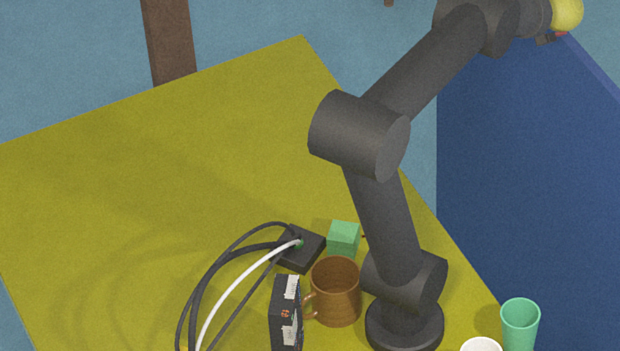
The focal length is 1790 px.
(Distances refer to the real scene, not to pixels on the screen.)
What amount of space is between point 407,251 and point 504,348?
30.2cm

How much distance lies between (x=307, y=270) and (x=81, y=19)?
2097 mm

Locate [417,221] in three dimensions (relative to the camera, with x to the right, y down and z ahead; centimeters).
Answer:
(19.2, 8.1, 319.0)

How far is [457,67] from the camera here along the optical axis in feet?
9.044

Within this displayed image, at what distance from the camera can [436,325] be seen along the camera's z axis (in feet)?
9.793

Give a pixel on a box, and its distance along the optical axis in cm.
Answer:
(286, 314), 284.3 cm

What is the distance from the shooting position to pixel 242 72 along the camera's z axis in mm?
3473

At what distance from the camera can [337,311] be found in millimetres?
3003

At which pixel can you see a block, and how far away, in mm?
(343, 238), 3108 mm

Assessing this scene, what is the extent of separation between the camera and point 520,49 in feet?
11.072

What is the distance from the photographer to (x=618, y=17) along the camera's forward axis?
193.64 inches

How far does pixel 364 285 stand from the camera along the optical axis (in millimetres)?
2903

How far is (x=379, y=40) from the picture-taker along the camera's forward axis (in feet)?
16.086

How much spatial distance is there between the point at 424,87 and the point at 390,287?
15.28 inches

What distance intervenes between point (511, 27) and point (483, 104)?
726 mm

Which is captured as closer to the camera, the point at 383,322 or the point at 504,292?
the point at 383,322

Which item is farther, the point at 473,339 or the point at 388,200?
the point at 473,339

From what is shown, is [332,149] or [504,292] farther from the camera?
[504,292]

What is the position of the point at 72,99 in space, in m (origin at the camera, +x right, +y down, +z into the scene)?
(-0.639, -0.205, 4.805)
